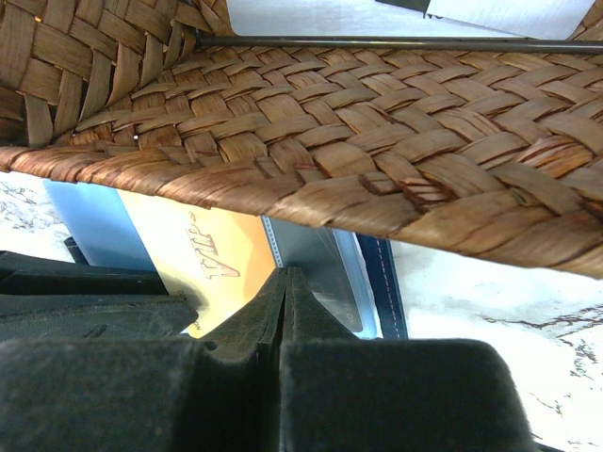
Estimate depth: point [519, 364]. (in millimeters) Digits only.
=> 140
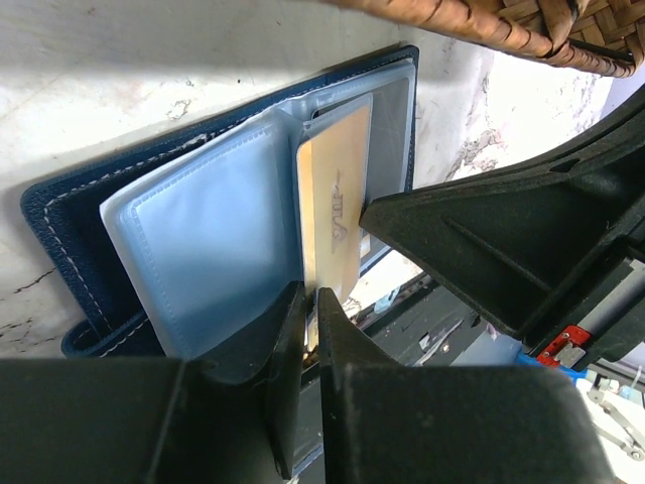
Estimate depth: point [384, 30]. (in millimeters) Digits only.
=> 158
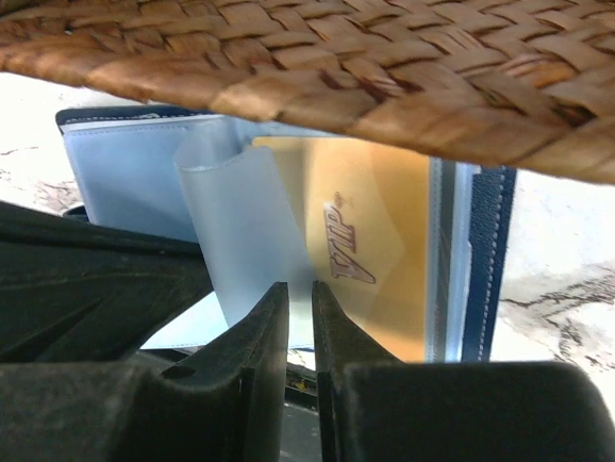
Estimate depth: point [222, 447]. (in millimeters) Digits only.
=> 56
